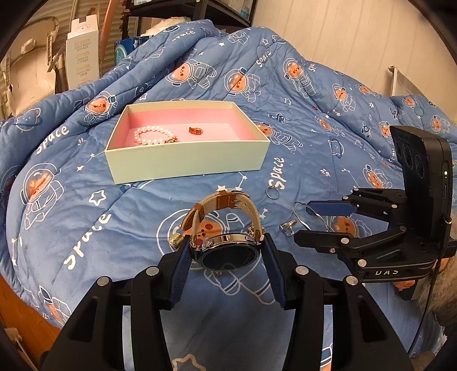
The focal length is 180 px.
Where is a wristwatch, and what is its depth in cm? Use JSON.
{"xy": [227, 251], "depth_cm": 10.1}
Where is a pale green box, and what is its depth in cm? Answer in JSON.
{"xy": [170, 160], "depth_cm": 18.6}
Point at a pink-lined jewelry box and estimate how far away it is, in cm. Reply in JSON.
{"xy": [230, 143], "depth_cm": 19.7}
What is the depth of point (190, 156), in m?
0.192
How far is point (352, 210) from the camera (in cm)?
15.8
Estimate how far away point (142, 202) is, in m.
0.171
